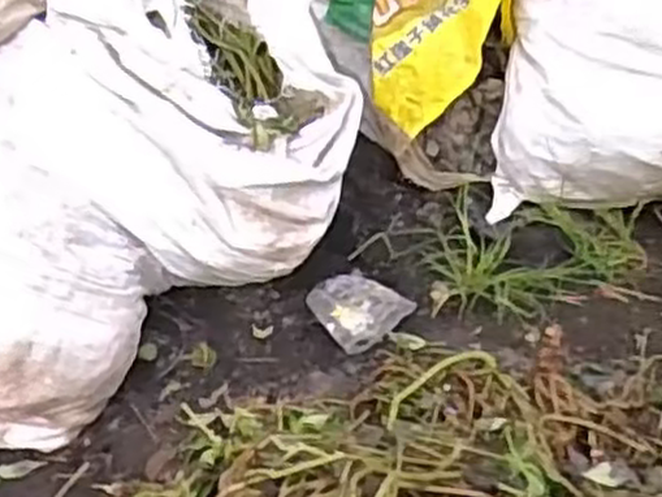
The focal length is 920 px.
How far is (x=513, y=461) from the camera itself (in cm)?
101.0

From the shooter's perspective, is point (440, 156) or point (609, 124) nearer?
point (609, 124)

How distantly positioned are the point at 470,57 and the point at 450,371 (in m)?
0.564

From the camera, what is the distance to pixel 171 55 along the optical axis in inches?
48.76

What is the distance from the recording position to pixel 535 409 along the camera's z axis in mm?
1079

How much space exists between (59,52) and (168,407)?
49.6cm

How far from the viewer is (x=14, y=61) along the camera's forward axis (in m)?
1.206

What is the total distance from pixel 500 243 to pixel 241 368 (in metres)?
0.427

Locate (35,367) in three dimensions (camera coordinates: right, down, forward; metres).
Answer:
(-0.345, 0.139, 1.070)

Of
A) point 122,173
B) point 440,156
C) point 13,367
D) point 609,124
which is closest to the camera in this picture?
point 13,367

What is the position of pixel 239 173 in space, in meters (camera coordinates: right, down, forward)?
(-0.119, -0.098, 1.204)

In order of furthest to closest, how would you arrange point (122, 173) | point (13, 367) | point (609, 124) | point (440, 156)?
point (440, 156) → point (609, 124) → point (122, 173) → point (13, 367)

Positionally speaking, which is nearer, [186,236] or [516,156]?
[186,236]

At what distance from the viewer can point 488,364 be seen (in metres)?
1.169

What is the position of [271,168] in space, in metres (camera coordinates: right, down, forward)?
(-0.078, -0.104, 1.201)

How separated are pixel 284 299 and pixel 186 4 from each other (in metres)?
0.437

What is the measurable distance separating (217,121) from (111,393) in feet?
1.248

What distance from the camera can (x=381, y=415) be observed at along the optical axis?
44.65 inches

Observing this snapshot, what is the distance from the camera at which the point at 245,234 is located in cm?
119.4

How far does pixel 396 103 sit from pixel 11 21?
24.17 inches

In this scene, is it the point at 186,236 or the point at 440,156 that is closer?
the point at 186,236

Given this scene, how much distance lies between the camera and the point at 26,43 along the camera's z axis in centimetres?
123.0

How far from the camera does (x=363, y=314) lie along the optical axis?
1291mm
